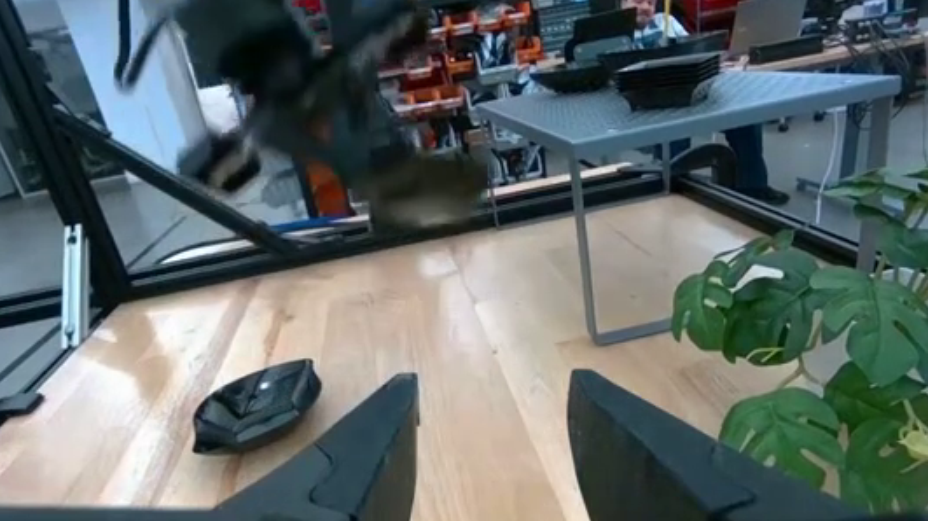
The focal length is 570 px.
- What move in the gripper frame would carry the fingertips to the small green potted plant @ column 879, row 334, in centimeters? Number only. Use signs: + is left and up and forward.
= (-17.2, -3.9, 11.2)
